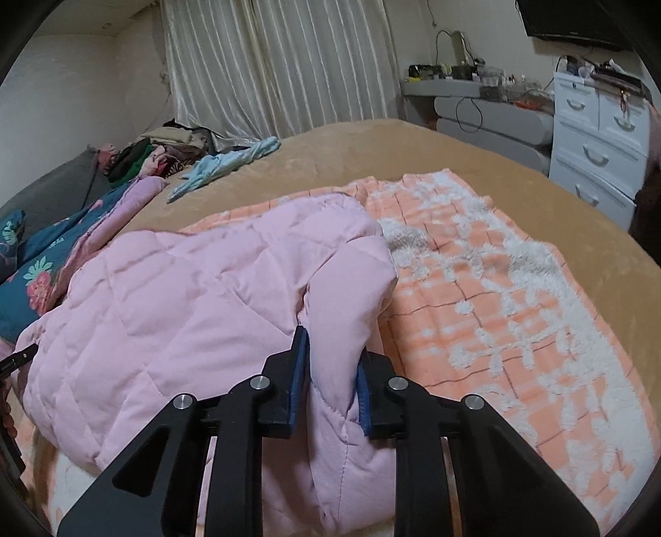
| point (221,152) camera distance | 2.0 meters |
| point (185,146) distance to camera | 1.7 meters |
| closer one (point (437,73), point (123,182)) | point (123,182) |
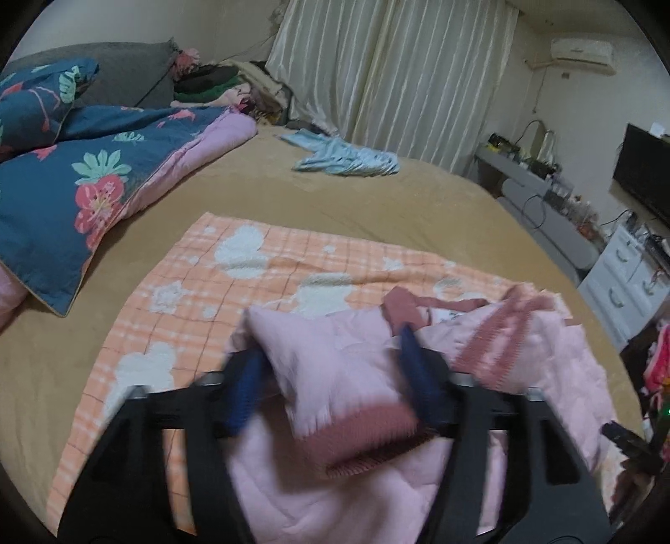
| point (150,263) camera distance | 0.4 meters |
| point (296,378) distance to camera | 0.1 meters |
| closer one (point (151,219), point (358,73)) | point (151,219) |
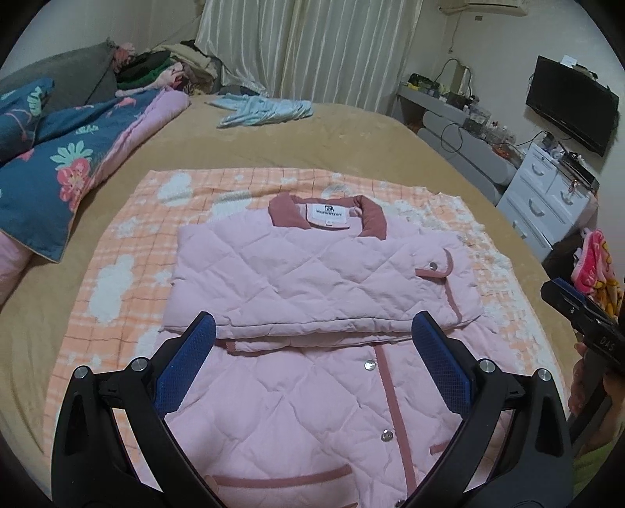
| point (362,221) camera distance | 0.5 meters |
| point (495,234) distance to camera | 0.6 meters |
| closer one (point (165,126), point (389,88)) | point (165,126) |
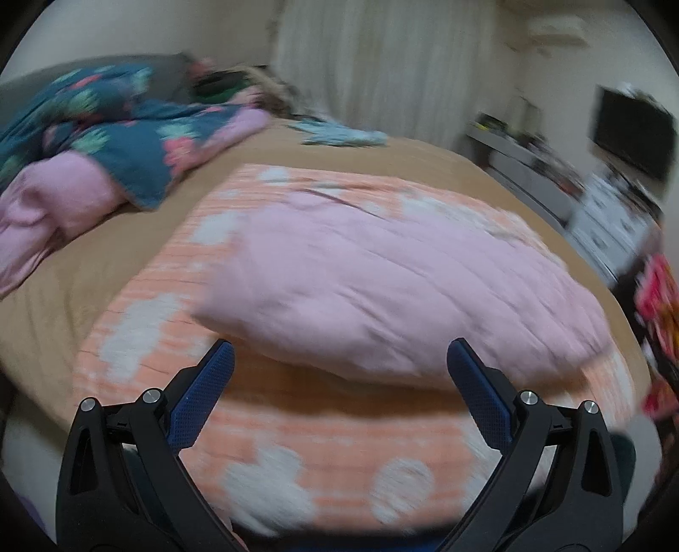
| point (295,86) camera distance | 2.2 meters |
| point (163,320) distance to camera | 0.3 meters |
| closer one (point (252,393), point (482,134)) | point (252,393) |
